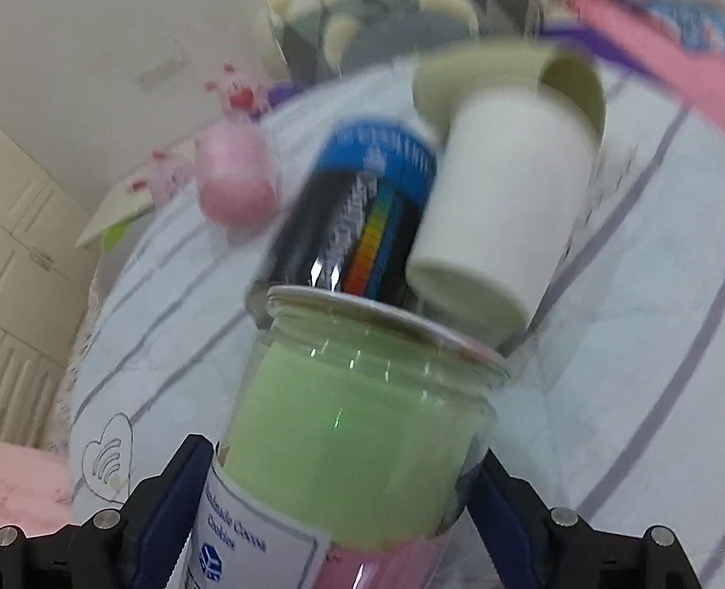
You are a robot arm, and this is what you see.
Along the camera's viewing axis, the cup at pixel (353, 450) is 7 cm out.
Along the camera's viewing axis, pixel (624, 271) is 15 cm out.
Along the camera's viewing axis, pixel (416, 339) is 7 cm out.
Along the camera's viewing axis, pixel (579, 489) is 11 cm out.
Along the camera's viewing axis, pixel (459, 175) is 14 cm out.
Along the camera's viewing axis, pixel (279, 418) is 7 cm out.
